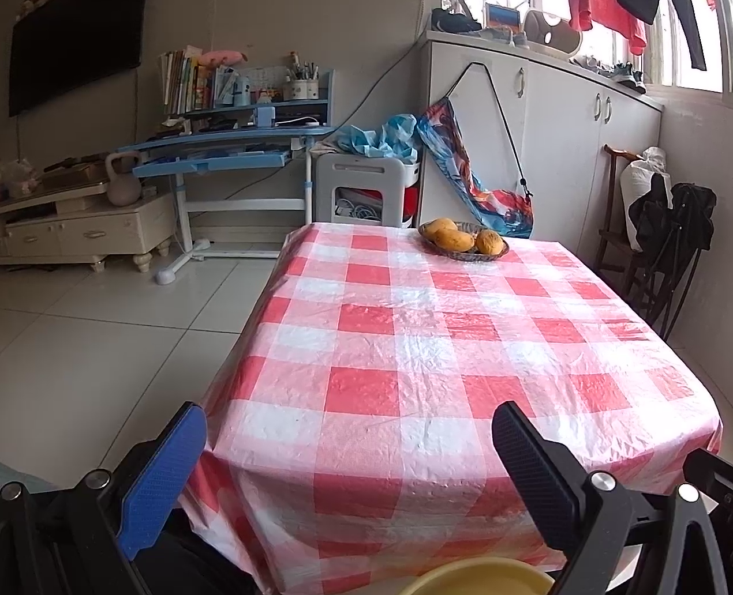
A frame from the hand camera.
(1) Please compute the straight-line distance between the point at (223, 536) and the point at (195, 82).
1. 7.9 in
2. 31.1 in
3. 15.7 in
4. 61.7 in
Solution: 4
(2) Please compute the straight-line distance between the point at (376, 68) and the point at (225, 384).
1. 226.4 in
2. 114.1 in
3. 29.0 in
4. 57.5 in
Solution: 4
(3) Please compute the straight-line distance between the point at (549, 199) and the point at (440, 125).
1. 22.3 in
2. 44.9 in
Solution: 1
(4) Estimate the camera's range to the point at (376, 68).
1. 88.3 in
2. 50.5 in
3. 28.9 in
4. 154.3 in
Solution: 2
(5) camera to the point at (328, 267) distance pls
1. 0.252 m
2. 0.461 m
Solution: 2
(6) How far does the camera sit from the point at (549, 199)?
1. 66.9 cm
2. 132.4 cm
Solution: 2
